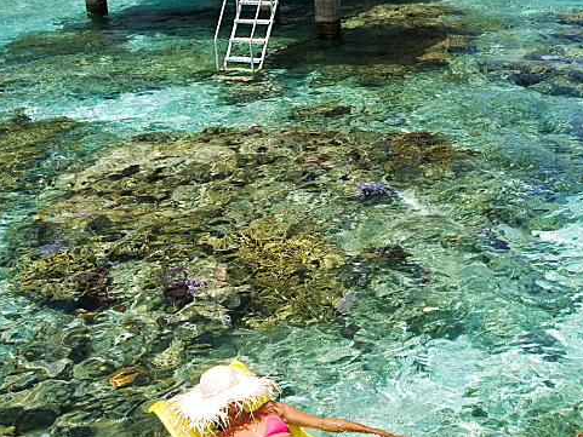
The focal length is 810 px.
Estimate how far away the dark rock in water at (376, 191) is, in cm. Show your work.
Edges: (358, 191), (395, 191)
Physical size ≈ 35.5 cm
Size in pixels = 395 - 358 = 37 px
Distance from the camera = focal length × physical size / size in pixels = 810 × 35.5 / 37 = 777.2 cm
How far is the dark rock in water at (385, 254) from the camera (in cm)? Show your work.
Edges: (367, 253), (408, 250)
Physical size ≈ 33.5 cm
Size in pixels = √((408 - 367)² + (253 - 250)²) = 41 px
Distance from the camera = focal length × physical size / size in pixels = 810 × 33.5 / 41 = 661.8 cm
